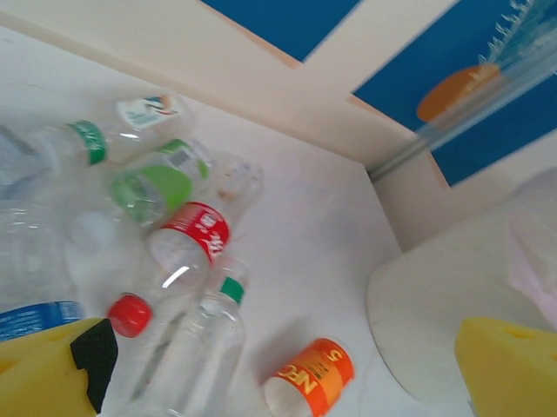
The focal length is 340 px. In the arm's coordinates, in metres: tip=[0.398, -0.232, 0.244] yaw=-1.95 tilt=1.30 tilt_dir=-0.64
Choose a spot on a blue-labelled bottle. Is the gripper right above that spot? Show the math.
Blue-labelled bottle: at (35, 317)
Going straight down, the gripper lands: below the picture
Error right in the picture ~ -0.047 m
Error up in the picture ~ 0.048 m
Picture right, in the arm's axes = (cos(yaw), sin(yaw)) = (cos(-1.95), sin(-1.95)) = (-0.370, -0.929)
Picture up, in the arm's axes = (-sin(yaw), cos(yaw)) = (0.929, -0.370)
Move = error right * picture right + error up * picture up = -0.047 * (-0.370, -0.929) + 0.048 * (0.929, -0.370) = (0.062, 0.026) m
Goal = tip + move = (0.398, -0.232) + (0.062, 0.026) = (0.460, -0.206) m
Distance to move = sqrt(0.062**2 + 0.026**2) = 0.067 m
Lined up (within 0.02 m)? 0.067 >= 0.02, so no
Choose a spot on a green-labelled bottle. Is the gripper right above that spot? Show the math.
Green-labelled bottle: at (152, 188)
Going straight down, the gripper lands: below the picture
Error right in the picture ~ -0.009 m
Error up in the picture ~ 0.180 m
Picture right, in the arm's axes = (cos(yaw), sin(yaw)) = (cos(-1.95), sin(-1.95)) = (-0.370, -0.929)
Picture up, in the arm's axes = (-sin(yaw), cos(yaw)) = (0.929, -0.370)
Move = error right * picture right + error up * picture up = -0.009 * (-0.370, -0.929) + 0.180 * (0.929, -0.370) = (0.171, -0.058) m
Goal = tip + move = (0.398, -0.232) + (0.171, -0.058) = (0.569, -0.290) m
Distance to move = sqrt(0.171**2 + (-0.058)**2) = 0.181 m
Lined up (within 0.02 m)? 0.181 >= 0.02, so no
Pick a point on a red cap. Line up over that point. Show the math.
Red cap: at (130, 315)
Going straight down, the gripper lands: below the picture
Error right in the picture ~ 0.009 m
Error up in the picture ~ 0.072 m
Picture right, in the arm's axes = (cos(yaw), sin(yaw)) = (cos(-1.95), sin(-1.95)) = (-0.370, -0.929)
Picture up, in the arm's axes = (-sin(yaw), cos(yaw)) = (0.929, -0.370)
Move = error right * picture right + error up * picture up = 0.009 * (-0.370, -0.929) + 0.072 * (0.929, -0.370) = (0.064, -0.035) m
Goal = tip + move = (0.398, -0.232) + (0.064, -0.035) = (0.462, -0.267) m
Distance to move = sqrt(0.064**2 + (-0.035)**2) = 0.073 m
Lined up before moving (within 0.02 m)? 0.073 >= 0.02, so no
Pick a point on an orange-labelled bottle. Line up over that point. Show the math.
Orange-labelled bottle: at (309, 378)
Going straight down, the gripper lands: below the picture
Error right in the picture ~ 0.177 m
Error up in the picture ~ 0.060 m
Picture right, in the arm's axes = (cos(yaw), sin(yaw)) = (cos(-1.95), sin(-1.95)) = (-0.370, -0.929)
Picture up, in the arm's axes = (-sin(yaw), cos(yaw)) = (0.929, -0.370)
Move = error right * picture right + error up * picture up = 0.177 * (-0.370, -0.929) + 0.060 * (0.929, -0.370) = (-0.010, -0.187) m
Goal = tip + move = (0.398, -0.232) + (-0.010, -0.187) = (0.388, -0.419) m
Distance to move = sqrt((-0.010)**2 + (-0.187)**2) = 0.187 m
Lined up before moving (within 0.02 m)? 0.187 >= 0.02, so no
